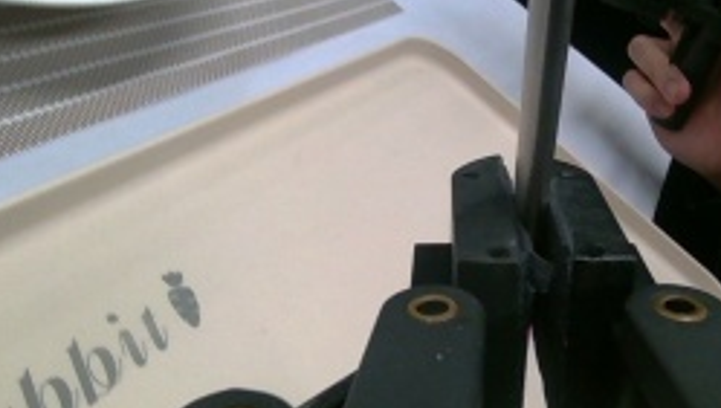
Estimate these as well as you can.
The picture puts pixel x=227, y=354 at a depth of 8 inches.
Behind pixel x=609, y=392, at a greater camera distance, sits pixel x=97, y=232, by 5 inches.
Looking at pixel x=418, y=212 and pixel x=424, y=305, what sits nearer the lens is pixel x=424, y=305.
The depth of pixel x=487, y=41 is 19 inches.
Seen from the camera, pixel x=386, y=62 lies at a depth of 14 inches.
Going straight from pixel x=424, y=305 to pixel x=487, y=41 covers 17 inches.
